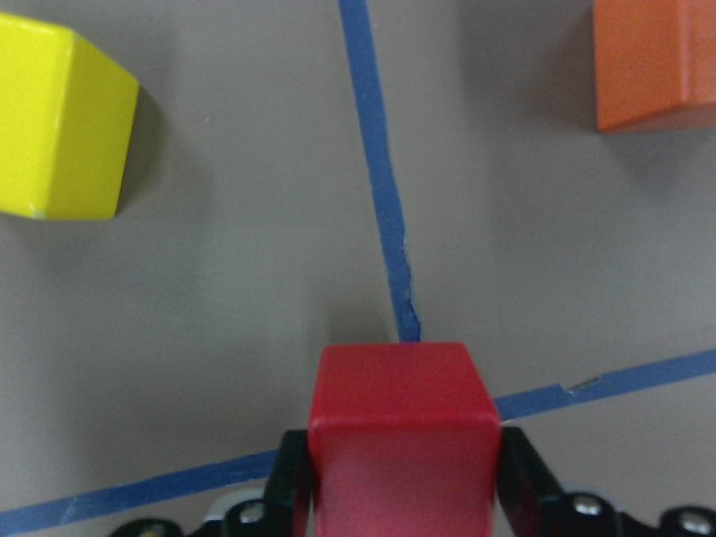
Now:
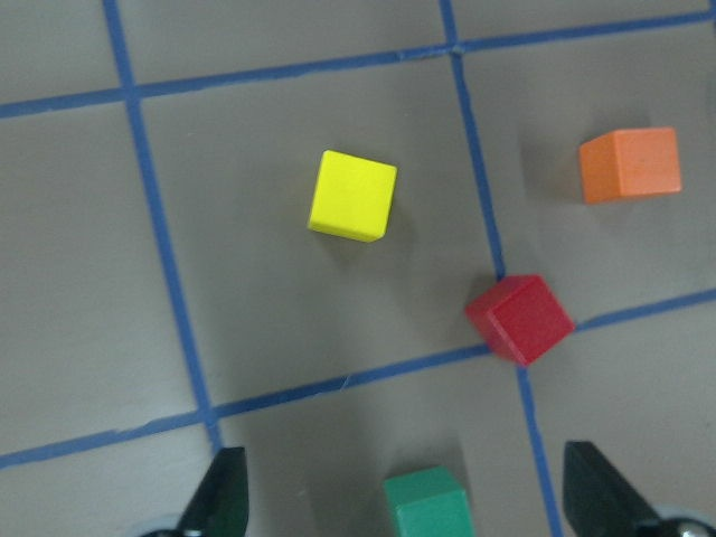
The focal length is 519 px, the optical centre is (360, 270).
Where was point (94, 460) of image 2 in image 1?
out of view
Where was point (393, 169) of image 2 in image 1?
[56, 33]
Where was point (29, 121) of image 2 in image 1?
out of view
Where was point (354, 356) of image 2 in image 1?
[86, 448]
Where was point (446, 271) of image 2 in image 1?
[284, 277]
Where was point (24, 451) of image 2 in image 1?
out of view
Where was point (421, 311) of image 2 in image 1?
[228, 360]
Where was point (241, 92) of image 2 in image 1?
out of view
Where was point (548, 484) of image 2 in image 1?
out of view
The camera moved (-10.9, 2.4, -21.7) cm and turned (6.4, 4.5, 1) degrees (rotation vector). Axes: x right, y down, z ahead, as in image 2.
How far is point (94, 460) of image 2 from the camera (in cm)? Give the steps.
Same point in image 1: out of view, so can't triangulate
Depth ≈ 36.4 cm
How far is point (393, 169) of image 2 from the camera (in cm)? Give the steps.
Same point in image 1: (56, 33)
Lens distortion: small
With the camera's turn undone = (56, 33) rotated by (-6.4, -4.5, -1) degrees = (10, 96)
Disparity in x = 10 - 393 = -383 px
Pixels from centre = 10 - 360 = -350 px
Depth = (focal length * move right - pixels from centre * move ahead) / disparity = (519 * (-10.9) - (-350) * (-21.7)) / (-383) = (-5657.1 - 7595) / (-383) = -13252.1 / (-383) = 34.6 cm
